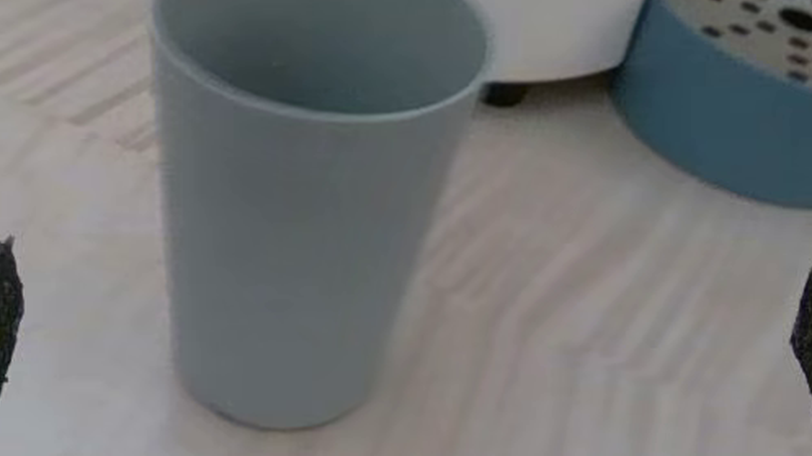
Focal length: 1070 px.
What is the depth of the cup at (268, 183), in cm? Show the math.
True span ≈ 6.8 cm
Edges: (160, 183), (445, 183)
Span in the image = 445 - 160 = 285 px
Distance from the camera = focal length × true span / span in the image = 1070 × 6.8 / 285 = 25.5 cm
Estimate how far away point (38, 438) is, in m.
0.294
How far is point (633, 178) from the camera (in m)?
0.406
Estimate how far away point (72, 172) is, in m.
0.376
